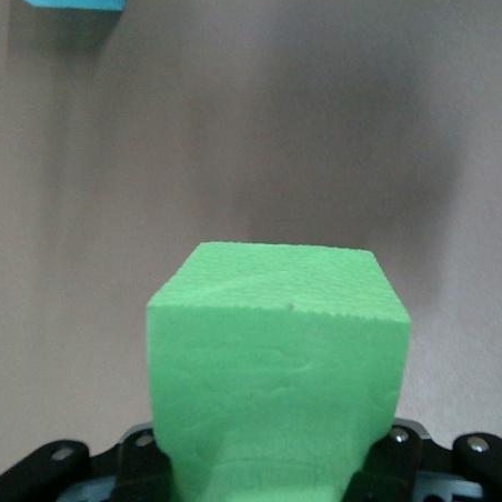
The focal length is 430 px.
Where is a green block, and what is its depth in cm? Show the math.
Pixel: (278, 341)
Endpoints: (149, 372), (402, 372)
Apparent size = 402 - 149 = 253 px
Actual size ~ 5.7 cm
Distance from the camera = focal length * actual size / apparent size = 430 * 5.7 / 253 = 9.7 cm
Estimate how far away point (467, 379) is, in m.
0.22
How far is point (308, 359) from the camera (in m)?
0.10
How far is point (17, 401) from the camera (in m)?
0.27
